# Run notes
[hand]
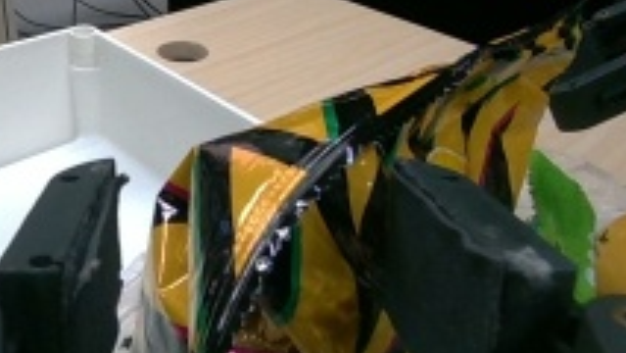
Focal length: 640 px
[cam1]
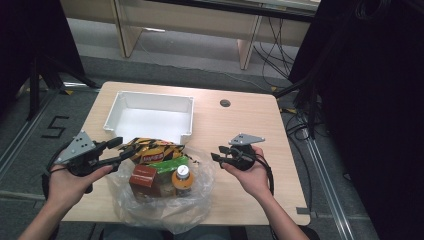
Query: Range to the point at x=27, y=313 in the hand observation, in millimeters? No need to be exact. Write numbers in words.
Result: seventy millimetres
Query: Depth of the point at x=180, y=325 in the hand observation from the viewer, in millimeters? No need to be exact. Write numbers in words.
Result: one hundred fourteen millimetres
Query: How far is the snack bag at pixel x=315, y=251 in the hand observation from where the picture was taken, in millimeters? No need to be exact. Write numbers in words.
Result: one hundred four millimetres
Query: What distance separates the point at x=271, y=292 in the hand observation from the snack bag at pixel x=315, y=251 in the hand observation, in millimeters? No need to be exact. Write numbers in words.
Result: ten millimetres
